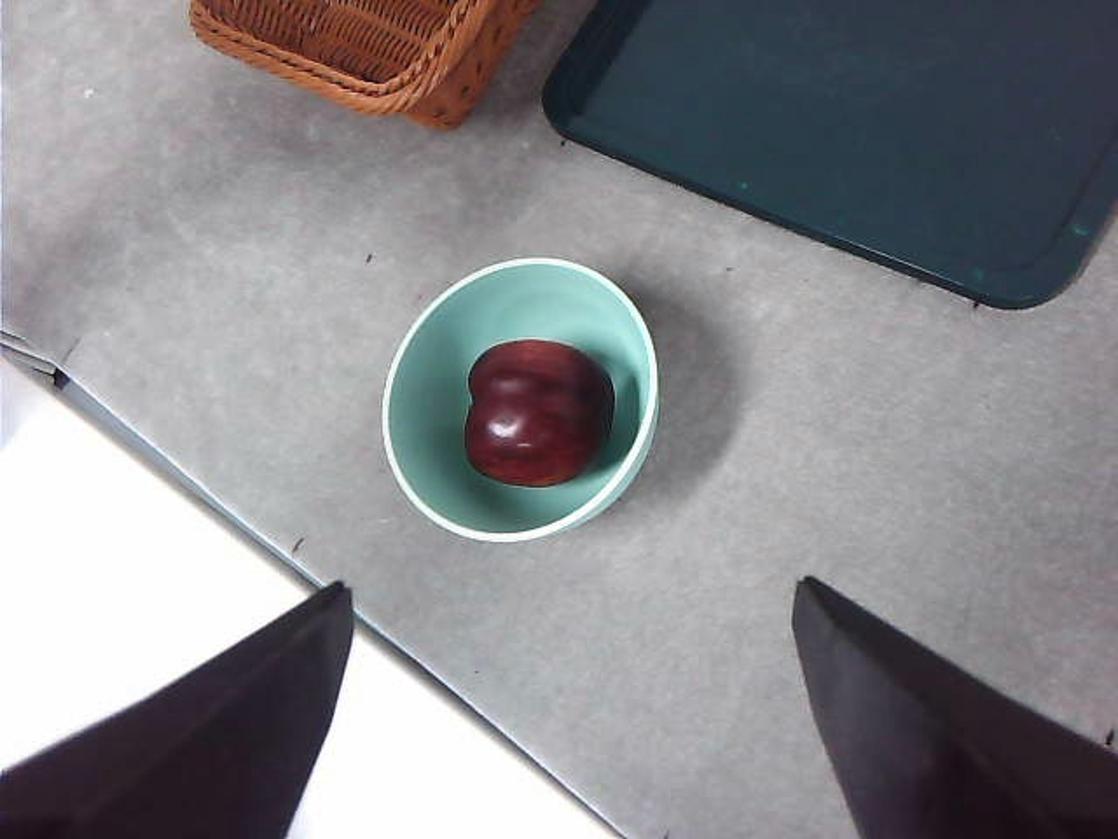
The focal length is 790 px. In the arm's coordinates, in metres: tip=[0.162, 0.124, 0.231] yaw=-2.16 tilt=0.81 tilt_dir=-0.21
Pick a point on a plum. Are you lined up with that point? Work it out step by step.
Plum: pixel (537, 411)
Going straight down, the gripper lands at: (766, 677)
Gap right in the picture ≈ -0.072 m
Gap up in the picture ≈ 0.097 m
Picture right, in the arm's axes = (cos(yaw), sin(yaw)) = (cos(-2.16), sin(-2.16)) = (-0.556, -0.831)
Picture up, in the arm's axes = (-sin(yaw), cos(yaw)) = (0.831, -0.556)
Move = gap right × picture right + gap up × picture up = -0.072 × (-0.556, -0.831) + 0.097 × (0.831, -0.556) = (0.121, 0.006) m
New position = tip + move = (0.162, 0.124) + (0.121, 0.006) = (0.283, 0.130) m
Length of the move = √(0.121² + 0.006²) = 0.121 m
Lined up (within 0.02 m)? 0.121 ≥ 0.02, so no
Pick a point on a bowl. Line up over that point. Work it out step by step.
Bowl: pixel (420, 437)
Going straight down, the gripper lands at: (766, 677)
Gap right in the picture ≈ -0.135 m
Gap up in the picture ≈ 0.100 m
Picture right, in the arm's axes = (cos(yaw), sin(yaw)) = (cos(-2.16), sin(-2.16)) = (-0.556, -0.831)
Picture up, in the arm's axes = (-sin(yaw), cos(yaw)) = (0.831, -0.556)
Move = gap right × picture right + gap up × picture up = -0.135 × (-0.556, -0.831) + 0.100 × (0.831, -0.556) = (0.158, 0.057) m
New position = tip + move = (0.162, 0.124) + (0.158, 0.057) = (0.320, 0.181) m
Length of the move = √(0.158² + 0.057²) = 0.168 m
Already lined up (within 0.02 m)? 0.168 ≥ 0.02, so no
